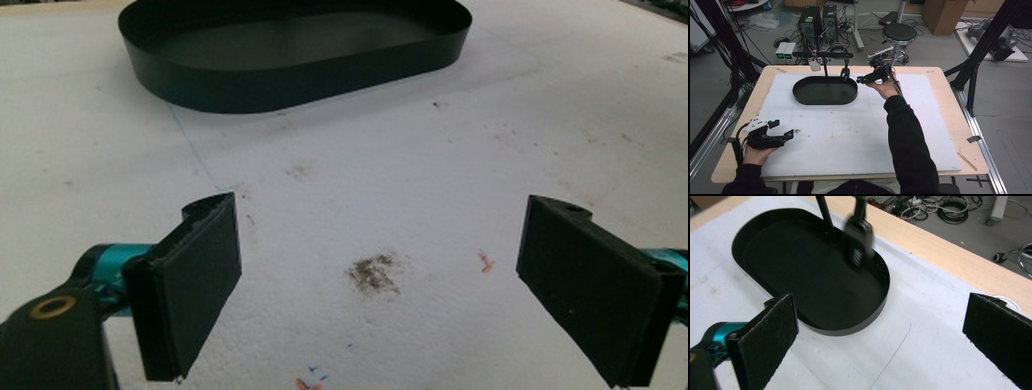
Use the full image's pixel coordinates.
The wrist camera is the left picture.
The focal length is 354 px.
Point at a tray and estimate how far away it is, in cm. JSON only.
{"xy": [244, 88], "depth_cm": 21.5}
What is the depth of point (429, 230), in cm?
17.9
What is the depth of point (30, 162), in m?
0.18
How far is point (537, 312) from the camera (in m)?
0.15
